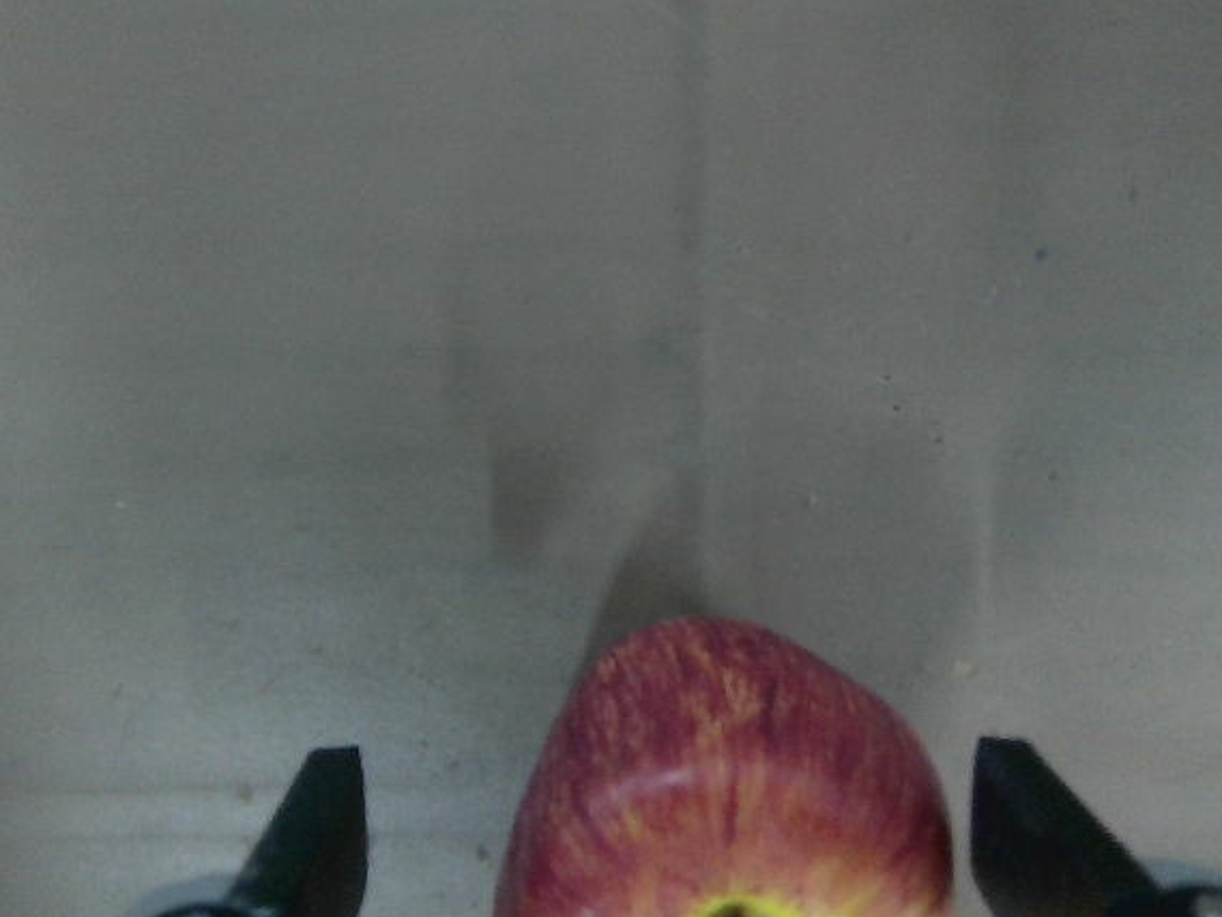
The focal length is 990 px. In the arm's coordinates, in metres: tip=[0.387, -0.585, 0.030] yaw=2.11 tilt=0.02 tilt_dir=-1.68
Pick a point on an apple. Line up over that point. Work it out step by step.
Apple: at (720, 782)
Going straight down, the gripper lands at: (664, 774)
Offset right in the image ≈ 0.005 m
Offset up in the image ≈ 0.014 m
Image right, in the arm's axes = (cos(yaw), sin(yaw)) = (cos(2.11), sin(2.11)) = (-0.513, 0.858)
Image up, in the arm's axes = (-sin(yaw), cos(yaw)) = (-0.858, -0.513)
Move = offset right × image right + offset up × image up = 0.005 × (-0.513, 0.858) + 0.014 × (-0.858, -0.513) = (-0.015, -0.003) m
Target = tip + move = (0.387, -0.585) + (-0.015, -0.003) = (0.372, -0.588) m
Length of the move = √((-0.015)² + (-0.003)²) = 0.015 m
Lined up already (within 0.02 m)? 0.015 < 0.02, so yes
